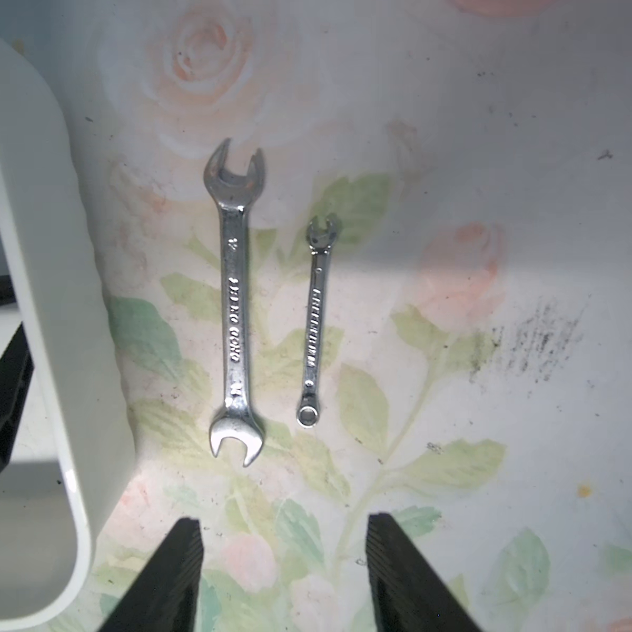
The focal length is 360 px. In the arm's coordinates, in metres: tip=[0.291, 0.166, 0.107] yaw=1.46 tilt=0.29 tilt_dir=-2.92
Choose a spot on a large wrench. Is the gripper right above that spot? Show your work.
Large wrench: at (235, 306)
Going straight down, the gripper lands at: (292, 390)
Gap right in the picture: about -0.029 m
Gap up in the picture: about 0.042 m
Picture right, in the arm's axes = (cos(yaw), sin(yaw)) = (cos(1.46), sin(1.46)) = (0.111, 0.994)
Picture up, in the arm's axes = (-sin(yaw), cos(yaw)) = (-0.994, 0.111)
Move = gap right * picture right + gap up * picture up = -0.029 * (0.111, 0.994) + 0.042 * (-0.994, 0.111) = (-0.045, -0.024) m
Goal = tip + move = (0.291, 0.166) + (-0.045, -0.024) = (0.246, 0.142) m
Distance to move = sqrt((-0.045)^2 + (-0.024)^2) = 0.051 m
Lined up (within 0.02 m)? 0.051 >= 0.02, so no
